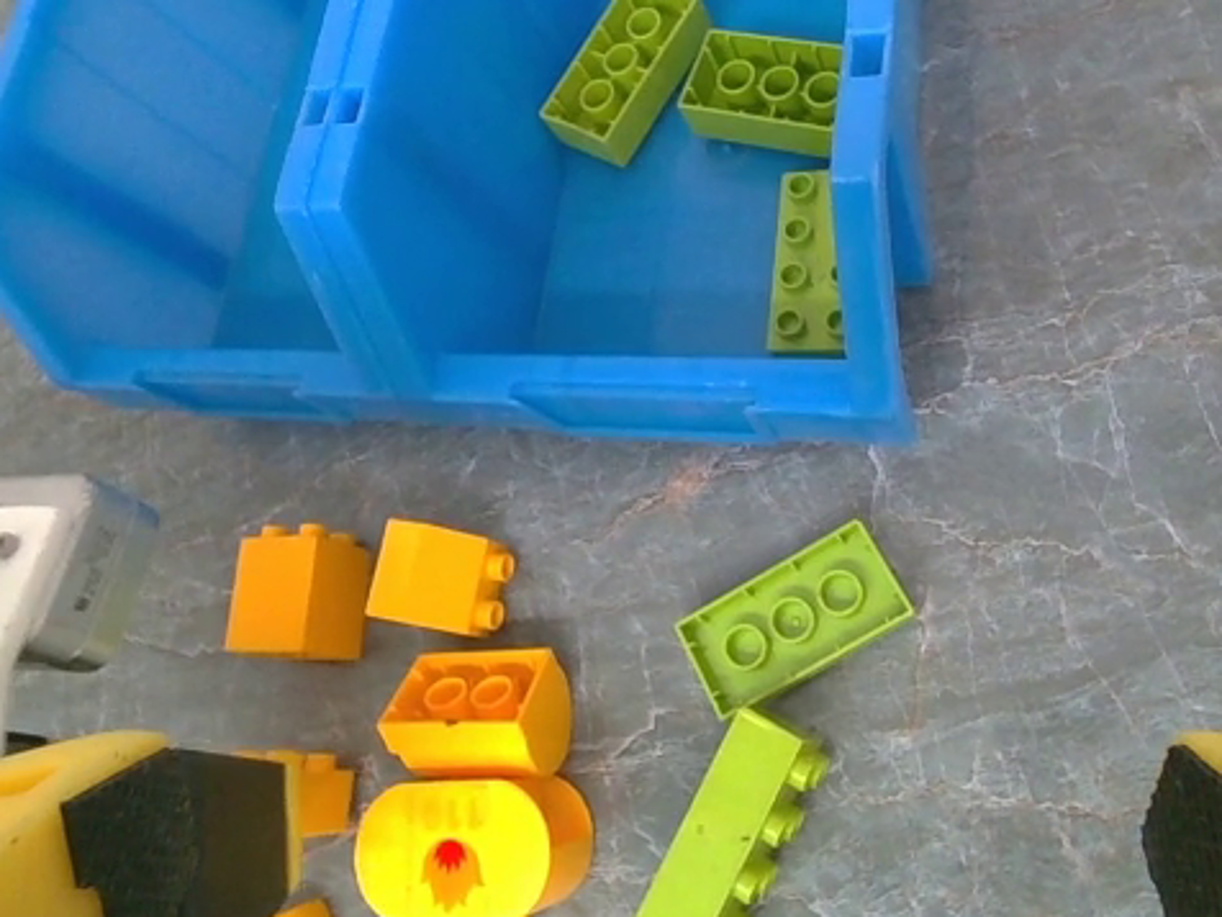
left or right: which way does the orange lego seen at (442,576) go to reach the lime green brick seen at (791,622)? right
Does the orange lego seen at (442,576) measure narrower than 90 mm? Yep
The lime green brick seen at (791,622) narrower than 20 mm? Nope
